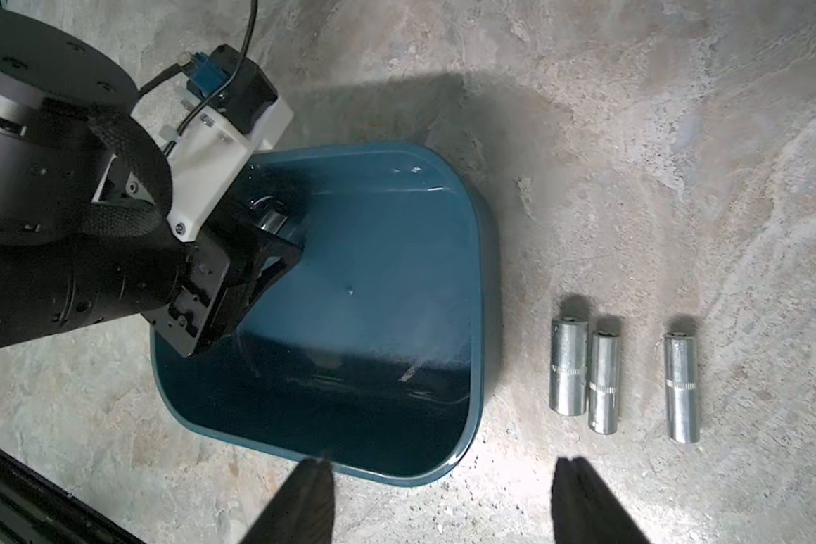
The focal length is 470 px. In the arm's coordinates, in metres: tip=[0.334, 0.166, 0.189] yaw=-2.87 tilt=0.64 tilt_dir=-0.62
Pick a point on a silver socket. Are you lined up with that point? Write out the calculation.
Silver socket: at (565, 331)
Where the gripper would land, going straight down: (574, 324)
Gap right in the image ≈ -0.004 m
Gap up in the image ≈ -0.004 m
Image right, in the arm's axes = (cos(yaw), sin(yaw)) = (cos(-2.87), sin(-2.87)) = (-0.963, -0.268)
Image up, in the arm's axes = (-sin(yaw), cos(yaw)) = (0.268, -0.963)
Move = gap right · image right + gap up · image up = -0.004 · (-0.963, -0.268) + (-0.004) · (0.268, -0.963) = (0.003, 0.005) m
New position = tip + move = (0.334, 0.166) + (0.003, 0.005) = (0.337, 0.171) m
Length of the move = √(0.003² + 0.005²) = 0.006 m
Lined up (within 0.02 m)? 0.006 < 0.02, so yes
